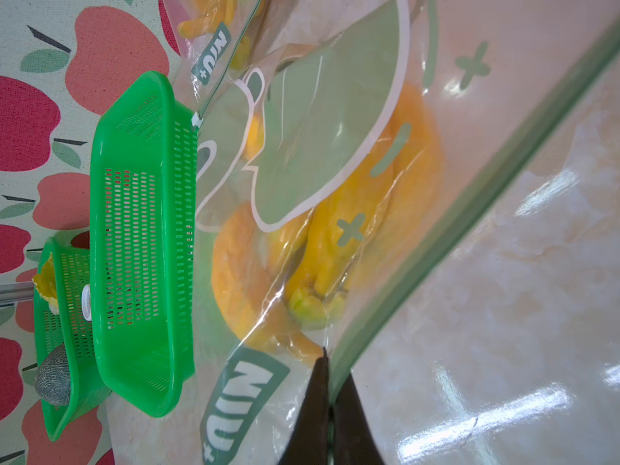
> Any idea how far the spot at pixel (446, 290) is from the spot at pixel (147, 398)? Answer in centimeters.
34.9 centimeters.
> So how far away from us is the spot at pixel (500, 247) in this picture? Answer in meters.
0.181 meters.
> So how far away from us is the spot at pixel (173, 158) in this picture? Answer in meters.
0.299 meters.
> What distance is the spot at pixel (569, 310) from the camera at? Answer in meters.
0.158 meters.
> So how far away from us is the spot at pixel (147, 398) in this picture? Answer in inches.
12.6 inches.
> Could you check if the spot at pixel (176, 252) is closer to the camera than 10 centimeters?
No.
